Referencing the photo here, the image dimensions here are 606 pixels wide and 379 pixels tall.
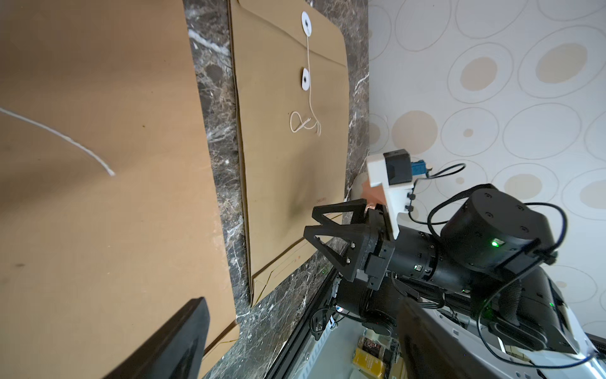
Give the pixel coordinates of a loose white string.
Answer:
(66, 138)

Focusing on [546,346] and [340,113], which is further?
[340,113]

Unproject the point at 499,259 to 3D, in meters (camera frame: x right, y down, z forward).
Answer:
(0.188, 0.062, 0.199)

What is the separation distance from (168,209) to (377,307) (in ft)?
1.210

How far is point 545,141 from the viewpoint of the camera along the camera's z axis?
42.2cm

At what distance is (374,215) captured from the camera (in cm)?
27.7

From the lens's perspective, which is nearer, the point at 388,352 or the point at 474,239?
the point at 474,239

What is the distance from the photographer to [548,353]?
0.224m

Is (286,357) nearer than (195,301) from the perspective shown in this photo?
No

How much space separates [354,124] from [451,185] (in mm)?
317

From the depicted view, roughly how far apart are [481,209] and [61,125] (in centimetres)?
32.5

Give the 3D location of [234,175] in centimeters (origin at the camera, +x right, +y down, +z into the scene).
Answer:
(-6.5, -1.3, 20.9)

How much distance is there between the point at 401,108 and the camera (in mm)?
538

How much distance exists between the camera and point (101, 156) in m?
0.126

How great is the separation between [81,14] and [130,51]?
0.023 metres

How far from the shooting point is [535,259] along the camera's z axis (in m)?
0.189

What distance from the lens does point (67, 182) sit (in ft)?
0.378

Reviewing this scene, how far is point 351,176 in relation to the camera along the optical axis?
1.543ft
